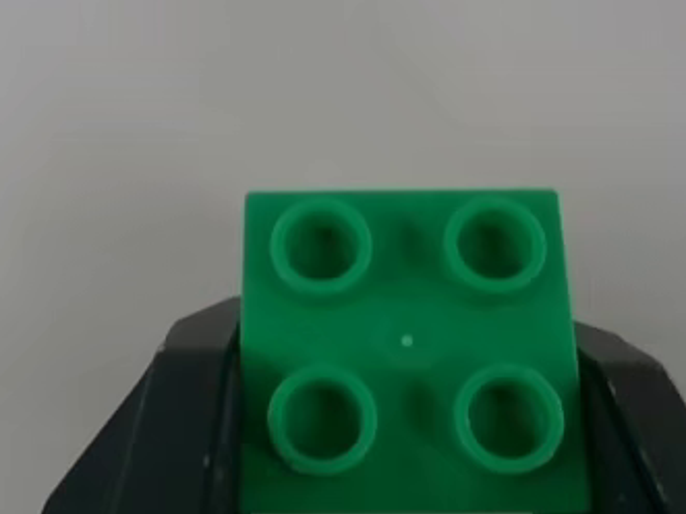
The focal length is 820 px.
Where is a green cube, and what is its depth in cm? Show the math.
Position in the image: (409, 355)
Edges: (241, 356), (577, 356)
Size in the image = 577 - 241 = 336 px
Physical size ≈ 3.1 cm
Distance from the camera = focal length * physical size / size in the image = 820 * 3.1 / 336 = 7.6 cm
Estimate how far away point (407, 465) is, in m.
0.076
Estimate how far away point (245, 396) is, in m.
0.077
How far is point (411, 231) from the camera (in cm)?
8.1
